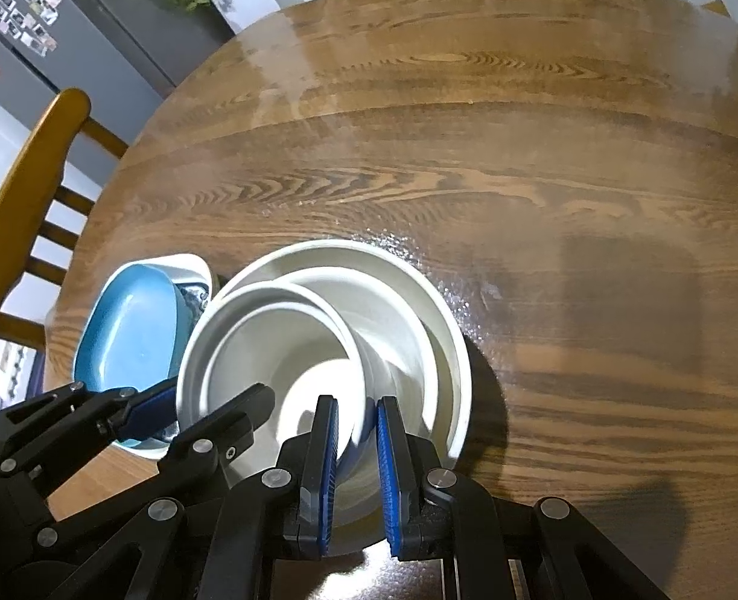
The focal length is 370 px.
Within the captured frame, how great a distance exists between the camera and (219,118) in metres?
0.35

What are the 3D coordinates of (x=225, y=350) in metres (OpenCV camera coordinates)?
(-0.058, 0.020, 0.142)

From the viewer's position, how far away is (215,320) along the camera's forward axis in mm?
134

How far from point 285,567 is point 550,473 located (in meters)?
0.15

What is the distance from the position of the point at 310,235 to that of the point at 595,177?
0.19 meters

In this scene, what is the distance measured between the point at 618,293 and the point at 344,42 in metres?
0.36

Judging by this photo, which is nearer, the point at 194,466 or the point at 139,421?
the point at 194,466

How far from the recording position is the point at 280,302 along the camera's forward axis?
0.14 m

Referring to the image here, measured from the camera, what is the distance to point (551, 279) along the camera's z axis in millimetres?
185

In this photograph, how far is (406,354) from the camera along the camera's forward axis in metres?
0.14

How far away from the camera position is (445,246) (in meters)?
0.21

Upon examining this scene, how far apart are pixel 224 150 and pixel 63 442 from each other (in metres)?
0.30

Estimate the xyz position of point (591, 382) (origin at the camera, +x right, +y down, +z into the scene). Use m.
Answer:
(0.112, 0.040, 0.159)

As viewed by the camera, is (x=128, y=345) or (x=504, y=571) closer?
(x=504, y=571)

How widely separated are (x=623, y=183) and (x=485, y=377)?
15.6 centimetres

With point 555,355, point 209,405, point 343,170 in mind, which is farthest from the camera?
point 343,170

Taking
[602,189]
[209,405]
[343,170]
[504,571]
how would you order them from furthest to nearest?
[343,170]
[602,189]
[209,405]
[504,571]

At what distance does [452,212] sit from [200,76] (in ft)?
1.46

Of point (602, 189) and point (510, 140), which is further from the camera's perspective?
point (510, 140)

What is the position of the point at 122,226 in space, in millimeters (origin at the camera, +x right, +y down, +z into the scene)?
(-267, -83, 336)

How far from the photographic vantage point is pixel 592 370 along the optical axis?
16.1cm

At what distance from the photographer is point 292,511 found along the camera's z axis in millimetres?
70

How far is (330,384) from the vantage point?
159 millimetres
